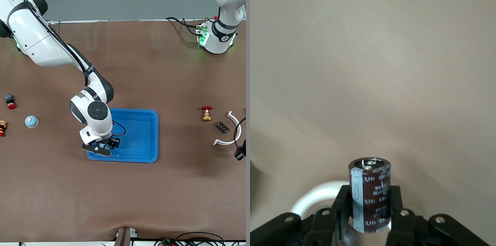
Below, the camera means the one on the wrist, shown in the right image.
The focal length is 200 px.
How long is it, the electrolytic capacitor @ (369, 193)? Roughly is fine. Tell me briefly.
Best guess, 5cm.
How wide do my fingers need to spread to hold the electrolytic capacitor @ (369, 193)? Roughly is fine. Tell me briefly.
Looks like 3cm.
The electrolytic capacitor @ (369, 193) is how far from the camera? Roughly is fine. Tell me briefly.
Close to 13cm.
